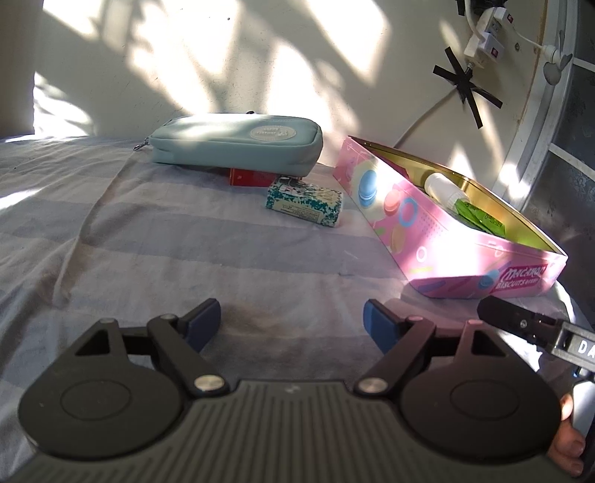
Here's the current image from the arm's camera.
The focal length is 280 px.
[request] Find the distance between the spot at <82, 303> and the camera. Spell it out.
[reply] five inches
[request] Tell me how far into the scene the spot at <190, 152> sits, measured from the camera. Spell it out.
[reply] twelve inches
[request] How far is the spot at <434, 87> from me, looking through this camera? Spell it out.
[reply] seventeen inches
